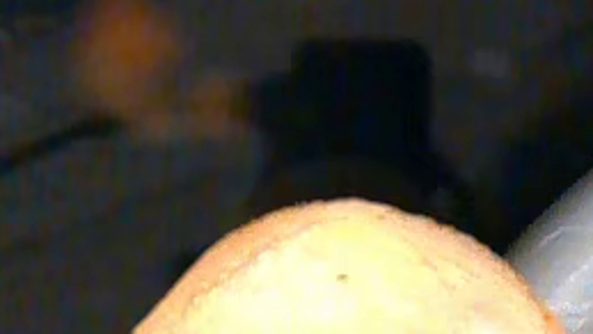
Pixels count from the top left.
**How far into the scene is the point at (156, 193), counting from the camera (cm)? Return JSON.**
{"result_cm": 12.1}

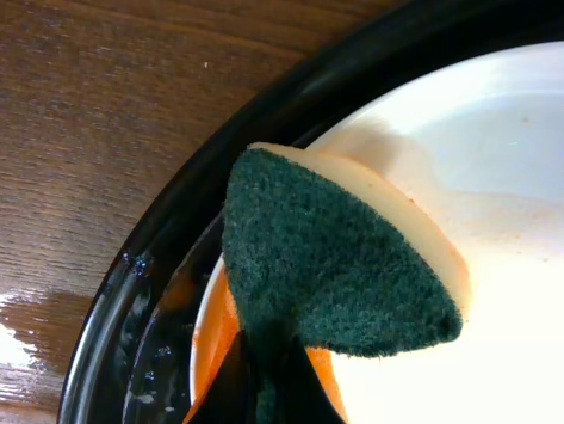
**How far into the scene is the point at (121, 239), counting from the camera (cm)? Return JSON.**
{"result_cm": 12.8}

